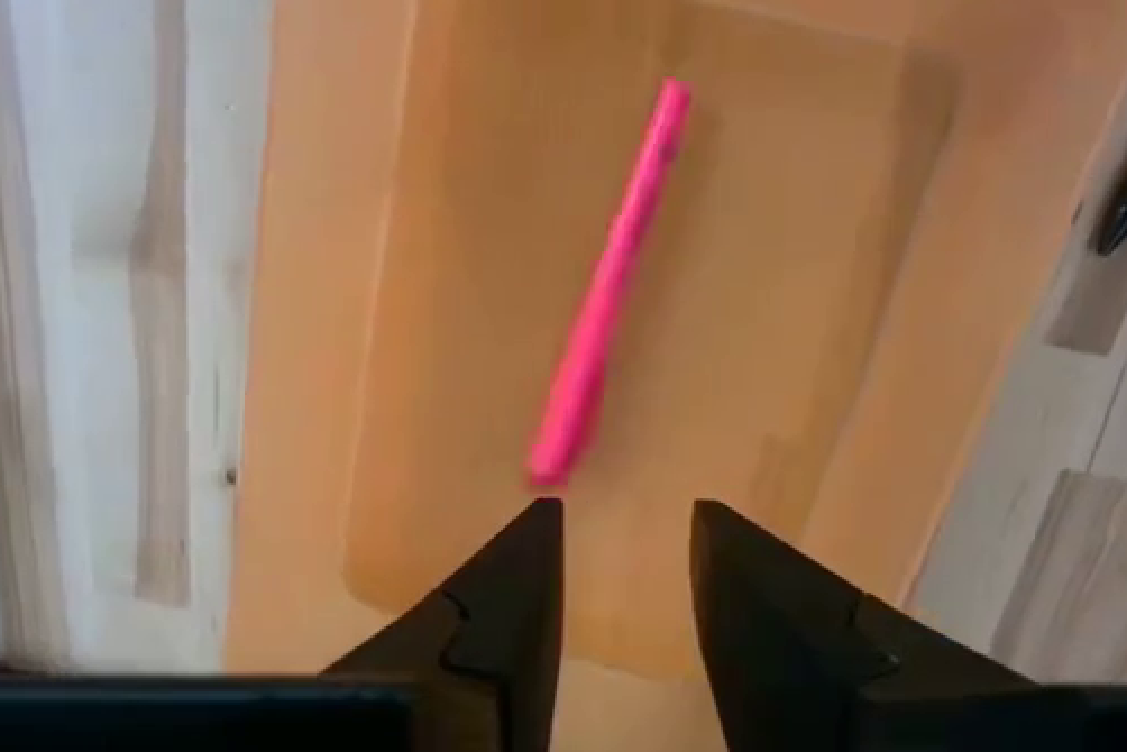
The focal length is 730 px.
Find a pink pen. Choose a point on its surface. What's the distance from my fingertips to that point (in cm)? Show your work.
Where the fingertips would meet: pixel (640, 537), depth ≈ 11.0 cm
Pink pen: pixel (575, 391), depth ≈ 25.2 cm
Ahead = object depth - fingertip depth = 25.2 - 11.0 = 14.2 cm
Right of the fingertips ≈ -0.9 cm
Down from the fingertips ≈ -2.5 cm
Total distance = √(ahead² + right² + down²) = √(14.2² + (-0.9)² + (-2.5)²) = 14.4 cm
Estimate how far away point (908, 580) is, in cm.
26.3
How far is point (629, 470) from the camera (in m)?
0.261
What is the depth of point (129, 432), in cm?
27.7
